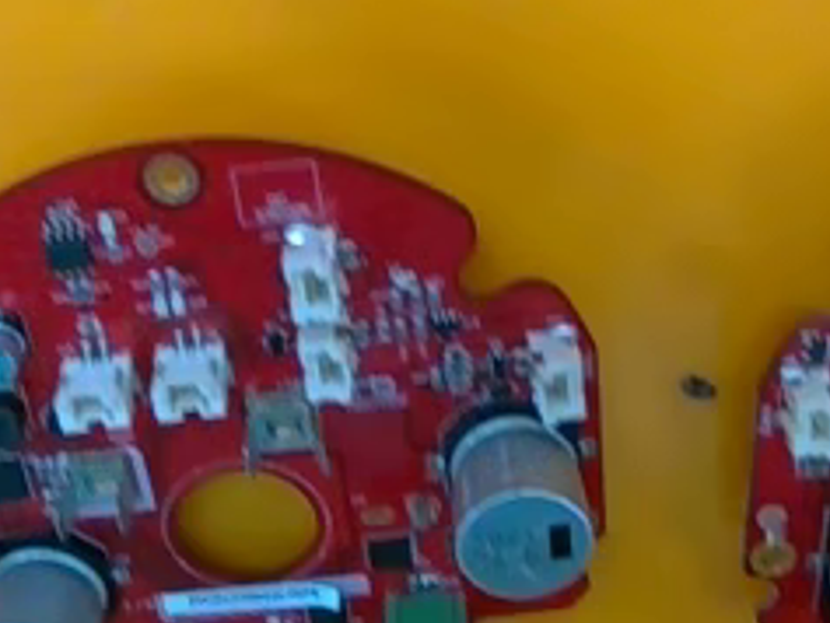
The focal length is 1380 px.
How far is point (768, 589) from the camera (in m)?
0.190
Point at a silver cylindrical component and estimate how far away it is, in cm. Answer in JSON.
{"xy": [520, 505], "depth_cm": 15.7}
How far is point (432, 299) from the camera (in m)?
0.163
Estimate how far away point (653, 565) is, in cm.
18.9
